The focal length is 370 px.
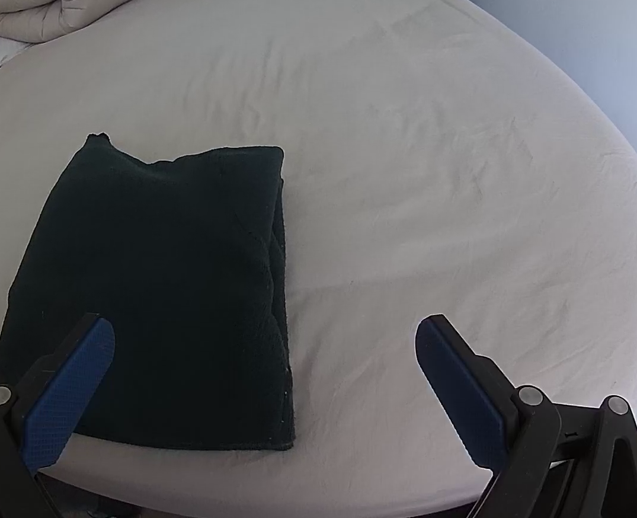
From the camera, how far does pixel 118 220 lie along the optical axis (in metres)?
0.306

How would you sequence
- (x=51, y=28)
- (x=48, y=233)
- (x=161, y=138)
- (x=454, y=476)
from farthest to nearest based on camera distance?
1. (x=51, y=28)
2. (x=161, y=138)
3. (x=48, y=233)
4. (x=454, y=476)

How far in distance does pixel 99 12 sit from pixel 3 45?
0.552 m

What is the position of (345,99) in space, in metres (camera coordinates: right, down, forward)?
(0.037, -0.198, 0.431)

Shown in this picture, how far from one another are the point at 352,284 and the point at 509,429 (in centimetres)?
22.3

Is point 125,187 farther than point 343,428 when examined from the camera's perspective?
Yes

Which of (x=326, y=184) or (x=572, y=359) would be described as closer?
(x=572, y=359)

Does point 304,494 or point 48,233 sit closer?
point 304,494

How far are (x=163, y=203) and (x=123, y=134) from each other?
0.693ft

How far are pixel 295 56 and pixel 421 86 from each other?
20.7cm

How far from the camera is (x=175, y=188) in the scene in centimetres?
32.2

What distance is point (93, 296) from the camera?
264 mm

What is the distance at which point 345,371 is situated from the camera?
25.2 cm

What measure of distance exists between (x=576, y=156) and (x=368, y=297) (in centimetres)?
34.1

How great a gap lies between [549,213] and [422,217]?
0.509 feet

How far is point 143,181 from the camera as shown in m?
0.331

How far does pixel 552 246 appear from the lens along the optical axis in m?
0.315

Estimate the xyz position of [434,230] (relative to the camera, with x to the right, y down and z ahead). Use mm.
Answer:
(104, -24, 319)

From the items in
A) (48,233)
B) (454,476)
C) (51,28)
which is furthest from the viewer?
(51,28)

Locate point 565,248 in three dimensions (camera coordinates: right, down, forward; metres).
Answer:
(0.251, -0.004, 0.313)

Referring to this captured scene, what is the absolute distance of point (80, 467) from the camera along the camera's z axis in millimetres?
198

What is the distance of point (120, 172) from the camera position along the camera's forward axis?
0.343 meters

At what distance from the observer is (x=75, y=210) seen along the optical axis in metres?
0.314
